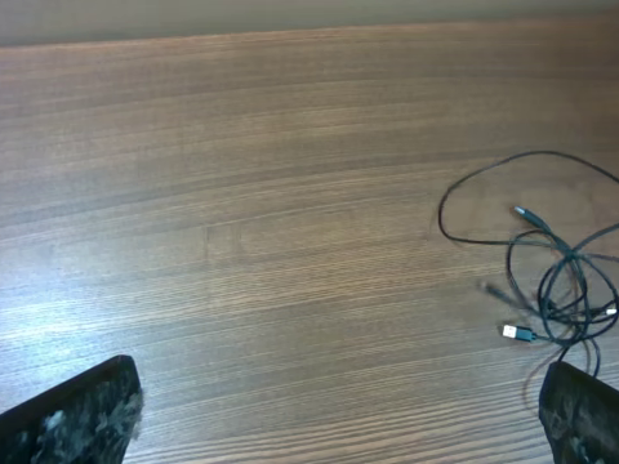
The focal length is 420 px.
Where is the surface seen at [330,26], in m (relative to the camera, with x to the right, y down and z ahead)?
(0.032, -0.295, 0.597)

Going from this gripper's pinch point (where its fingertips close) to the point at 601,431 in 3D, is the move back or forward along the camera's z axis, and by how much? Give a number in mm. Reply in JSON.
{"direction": "back", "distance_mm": 25}

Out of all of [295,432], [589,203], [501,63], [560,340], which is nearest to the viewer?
[295,432]

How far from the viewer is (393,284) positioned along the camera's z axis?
467 millimetres

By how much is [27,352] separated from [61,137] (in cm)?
25.0

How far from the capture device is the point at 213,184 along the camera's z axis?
1.660 ft

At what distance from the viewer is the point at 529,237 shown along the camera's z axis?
19.23 inches

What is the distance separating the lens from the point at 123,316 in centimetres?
45.2

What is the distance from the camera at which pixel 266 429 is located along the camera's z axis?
41.5cm

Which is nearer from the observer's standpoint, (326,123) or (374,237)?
(374,237)

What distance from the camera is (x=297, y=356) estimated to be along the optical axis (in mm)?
439

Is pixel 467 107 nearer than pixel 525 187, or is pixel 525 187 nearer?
pixel 525 187

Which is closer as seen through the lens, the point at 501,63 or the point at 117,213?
the point at 117,213

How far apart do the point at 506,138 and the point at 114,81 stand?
1.692 feet

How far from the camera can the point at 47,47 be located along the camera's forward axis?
0.571 metres

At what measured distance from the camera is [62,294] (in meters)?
0.459

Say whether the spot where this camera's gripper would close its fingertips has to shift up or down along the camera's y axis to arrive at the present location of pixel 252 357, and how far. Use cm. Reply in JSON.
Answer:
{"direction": "down", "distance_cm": 9.6}

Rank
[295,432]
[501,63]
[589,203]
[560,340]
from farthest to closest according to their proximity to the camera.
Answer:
[501,63]
[589,203]
[560,340]
[295,432]

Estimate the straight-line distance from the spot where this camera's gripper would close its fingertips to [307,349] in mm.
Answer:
358

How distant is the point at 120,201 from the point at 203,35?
26.0cm

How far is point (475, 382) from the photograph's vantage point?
0.431m

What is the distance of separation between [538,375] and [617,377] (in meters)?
0.093

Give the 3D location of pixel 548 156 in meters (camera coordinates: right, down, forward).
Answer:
(0.318, -0.101, 0.529)

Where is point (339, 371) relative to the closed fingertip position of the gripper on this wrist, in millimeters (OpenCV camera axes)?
(25, 112, 339)

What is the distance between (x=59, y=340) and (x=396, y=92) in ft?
1.608

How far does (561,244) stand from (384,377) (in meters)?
0.273

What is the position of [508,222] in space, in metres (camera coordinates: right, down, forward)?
(0.246, -0.012, 0.495)
